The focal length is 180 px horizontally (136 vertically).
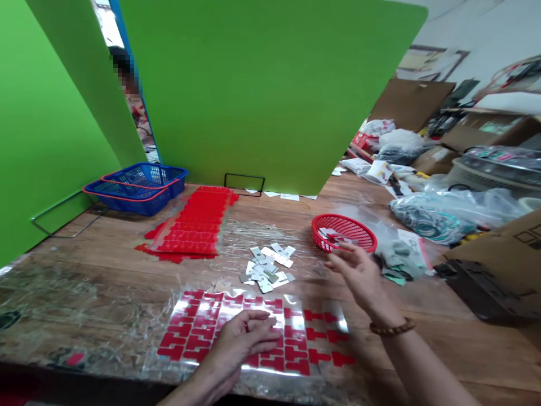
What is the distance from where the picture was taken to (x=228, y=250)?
0.437m

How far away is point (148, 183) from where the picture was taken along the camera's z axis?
613 mm

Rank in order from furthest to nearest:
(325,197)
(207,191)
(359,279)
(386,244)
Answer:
(325,197), (207,191), (386,244), (359,279)

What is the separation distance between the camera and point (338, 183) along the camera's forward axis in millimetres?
940

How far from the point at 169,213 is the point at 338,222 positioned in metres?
0.516

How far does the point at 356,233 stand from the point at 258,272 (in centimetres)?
33.3

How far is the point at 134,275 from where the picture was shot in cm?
34.4

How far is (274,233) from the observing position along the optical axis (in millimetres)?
521

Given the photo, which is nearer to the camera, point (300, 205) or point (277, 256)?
point (277, 256)

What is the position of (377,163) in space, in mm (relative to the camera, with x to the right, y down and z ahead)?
(590, -287, 1046)

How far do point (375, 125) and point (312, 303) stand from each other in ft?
5.642

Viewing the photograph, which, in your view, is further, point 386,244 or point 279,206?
point 279,206

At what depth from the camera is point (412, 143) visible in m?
1.197

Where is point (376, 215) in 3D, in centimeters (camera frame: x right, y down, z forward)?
(40.9, 6.6, 73.2)

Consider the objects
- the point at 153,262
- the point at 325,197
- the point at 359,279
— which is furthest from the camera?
the point at 325,197

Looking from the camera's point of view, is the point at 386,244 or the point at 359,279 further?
the point at 386,244

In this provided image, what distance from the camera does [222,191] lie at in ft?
2.132

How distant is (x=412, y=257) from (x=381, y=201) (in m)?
0.395

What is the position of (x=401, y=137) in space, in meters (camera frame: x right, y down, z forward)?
(0.876, -0.590, 1.291)

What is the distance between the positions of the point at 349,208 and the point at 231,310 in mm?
612

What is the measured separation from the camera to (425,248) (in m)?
0.608

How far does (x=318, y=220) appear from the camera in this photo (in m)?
0.530

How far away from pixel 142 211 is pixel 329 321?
55.0 cm
